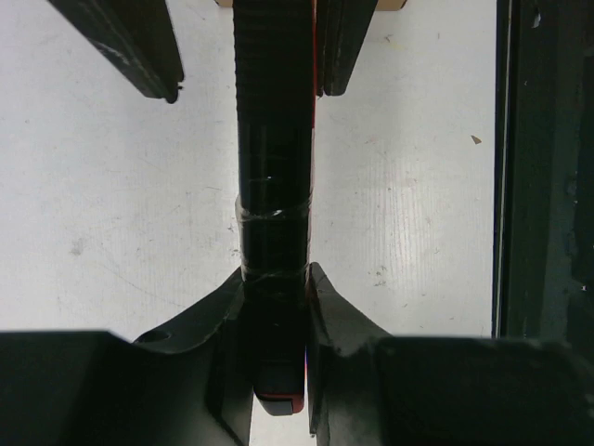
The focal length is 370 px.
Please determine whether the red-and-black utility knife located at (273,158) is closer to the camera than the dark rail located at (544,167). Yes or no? Yes
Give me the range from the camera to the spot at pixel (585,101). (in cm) Close to 35.7 cm.
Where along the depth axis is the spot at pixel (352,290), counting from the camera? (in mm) Roughly 383 mm.
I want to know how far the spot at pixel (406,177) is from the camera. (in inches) About 14.6 in.
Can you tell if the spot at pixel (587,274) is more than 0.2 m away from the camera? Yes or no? Yes
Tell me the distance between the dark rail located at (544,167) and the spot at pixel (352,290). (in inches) ~9.0 in
